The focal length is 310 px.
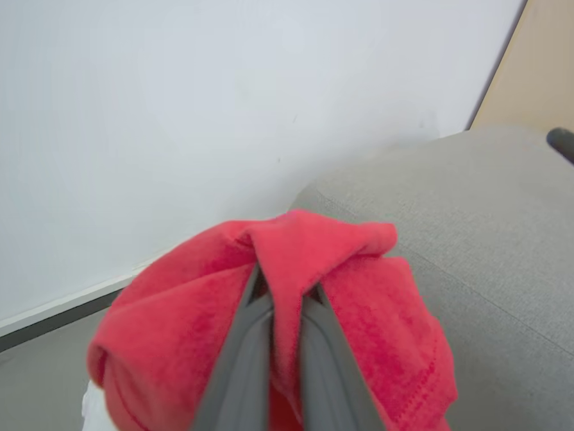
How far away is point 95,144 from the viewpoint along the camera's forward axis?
0.50 meters

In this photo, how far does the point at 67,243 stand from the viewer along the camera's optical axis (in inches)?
21.21

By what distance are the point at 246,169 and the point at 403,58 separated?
23.38 inches

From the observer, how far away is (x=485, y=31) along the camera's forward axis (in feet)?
3.96

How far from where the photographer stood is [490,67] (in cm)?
143.6

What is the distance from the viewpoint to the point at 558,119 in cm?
124.1

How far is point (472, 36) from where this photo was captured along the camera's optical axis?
1170 mm

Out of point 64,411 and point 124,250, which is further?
point 124,250

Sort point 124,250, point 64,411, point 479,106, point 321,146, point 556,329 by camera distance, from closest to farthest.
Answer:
point 556,329, point 64,411, point 124,250, point 321,146, point 479,106

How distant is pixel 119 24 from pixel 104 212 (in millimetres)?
311

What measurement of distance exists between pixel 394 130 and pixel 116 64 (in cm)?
92.4

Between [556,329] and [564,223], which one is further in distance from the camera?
[564,223]

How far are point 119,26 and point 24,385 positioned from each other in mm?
615

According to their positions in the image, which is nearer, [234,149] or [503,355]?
[503,355]

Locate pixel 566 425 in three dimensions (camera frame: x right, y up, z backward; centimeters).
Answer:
(32.8, -24.4, -34.0)

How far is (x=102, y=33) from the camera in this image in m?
0.43

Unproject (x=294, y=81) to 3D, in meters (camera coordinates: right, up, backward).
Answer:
(0.017, 0.301, -0.721)

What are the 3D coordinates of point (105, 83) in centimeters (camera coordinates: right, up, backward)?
(-27.6, 20.1, -46.8)

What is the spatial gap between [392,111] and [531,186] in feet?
1.84

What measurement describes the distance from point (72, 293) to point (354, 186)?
1.931ft

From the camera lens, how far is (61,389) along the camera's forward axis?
503 millimetres

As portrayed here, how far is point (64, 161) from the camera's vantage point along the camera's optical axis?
47.7 cm

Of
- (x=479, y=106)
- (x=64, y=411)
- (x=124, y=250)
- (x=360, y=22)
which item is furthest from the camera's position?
(x=479, y=106)
